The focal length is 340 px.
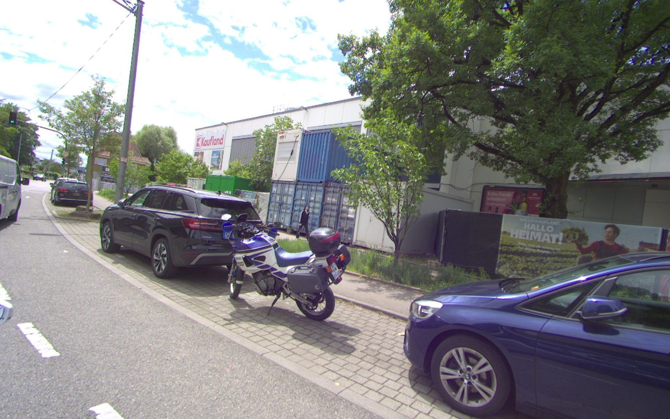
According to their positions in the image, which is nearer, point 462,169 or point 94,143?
point 94,143

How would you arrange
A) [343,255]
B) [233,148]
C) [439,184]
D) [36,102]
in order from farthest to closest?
[233,148]
[439,184]
[36,102]
[343,255]

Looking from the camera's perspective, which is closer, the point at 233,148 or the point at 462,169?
the point at 462,169

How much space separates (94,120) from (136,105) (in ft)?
6.08

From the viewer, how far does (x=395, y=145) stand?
24.5 ft

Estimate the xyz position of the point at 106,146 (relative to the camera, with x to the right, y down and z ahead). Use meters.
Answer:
(-10.47, -3.19, 15.71)

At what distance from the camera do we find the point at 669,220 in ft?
55.5

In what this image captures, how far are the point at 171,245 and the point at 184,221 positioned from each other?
0.46 m

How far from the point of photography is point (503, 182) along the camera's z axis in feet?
74.7

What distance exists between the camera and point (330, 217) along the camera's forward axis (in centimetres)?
1671

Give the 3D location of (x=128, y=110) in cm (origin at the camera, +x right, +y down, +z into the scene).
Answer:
(-854, -428, 1415)

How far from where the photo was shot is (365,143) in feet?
28.5

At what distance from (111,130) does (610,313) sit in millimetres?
18081

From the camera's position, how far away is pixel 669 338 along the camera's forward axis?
3303 mm

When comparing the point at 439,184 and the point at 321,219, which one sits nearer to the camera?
the point at 321,219

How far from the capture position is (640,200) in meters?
17.8

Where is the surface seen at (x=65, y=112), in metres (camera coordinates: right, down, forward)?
(-11.93, -4.49, 15.13)

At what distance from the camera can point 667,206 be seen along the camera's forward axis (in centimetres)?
1703

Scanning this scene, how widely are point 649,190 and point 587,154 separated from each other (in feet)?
49.2

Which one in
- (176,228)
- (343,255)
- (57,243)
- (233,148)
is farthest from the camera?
(233,148)

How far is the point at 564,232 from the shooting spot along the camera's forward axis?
9243mm

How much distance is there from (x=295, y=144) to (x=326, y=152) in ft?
8.92

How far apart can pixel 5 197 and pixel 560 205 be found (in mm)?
18674
